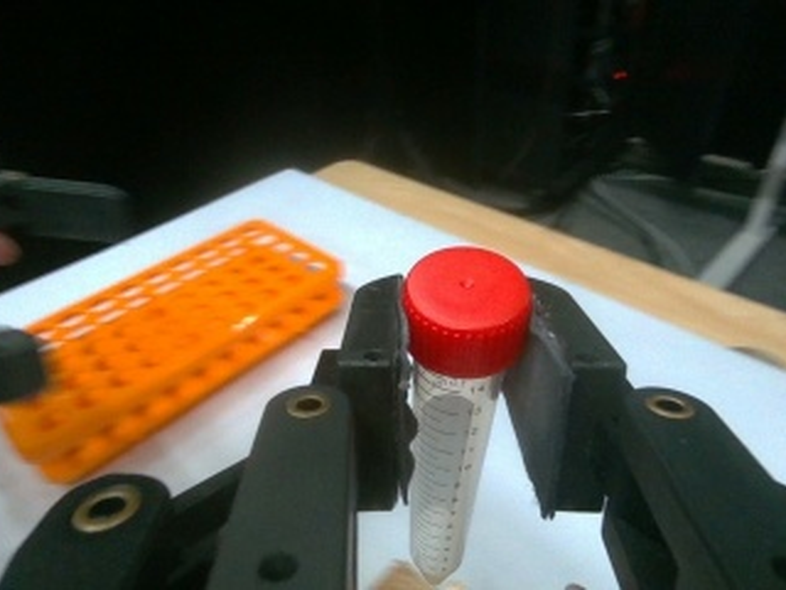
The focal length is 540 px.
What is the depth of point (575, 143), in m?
1.785
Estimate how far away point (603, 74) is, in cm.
194.0
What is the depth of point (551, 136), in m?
1.565
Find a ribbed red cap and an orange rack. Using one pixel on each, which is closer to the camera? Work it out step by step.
Ribbed red cap: at (467, 291), depth ≈ 8.6 cm
Orange rack: at (165, 335), depth ≈ 36.8 cm
Compare the depths: 8.6 < 36.8
Closer: ribbed red cap
